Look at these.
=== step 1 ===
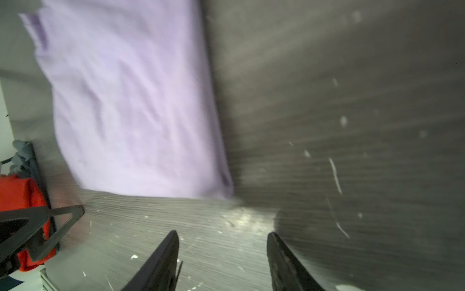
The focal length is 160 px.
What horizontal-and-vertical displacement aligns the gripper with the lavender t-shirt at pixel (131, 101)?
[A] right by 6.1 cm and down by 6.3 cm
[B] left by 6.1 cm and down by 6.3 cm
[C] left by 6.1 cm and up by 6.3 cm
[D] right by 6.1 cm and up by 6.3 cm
C
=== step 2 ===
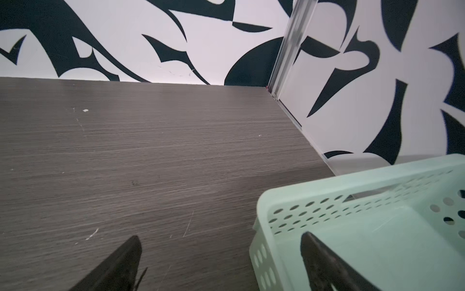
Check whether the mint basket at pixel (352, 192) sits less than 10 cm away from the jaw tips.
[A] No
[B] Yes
A
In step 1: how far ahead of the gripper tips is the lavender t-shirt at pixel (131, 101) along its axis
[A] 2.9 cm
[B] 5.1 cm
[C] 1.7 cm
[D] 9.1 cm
B
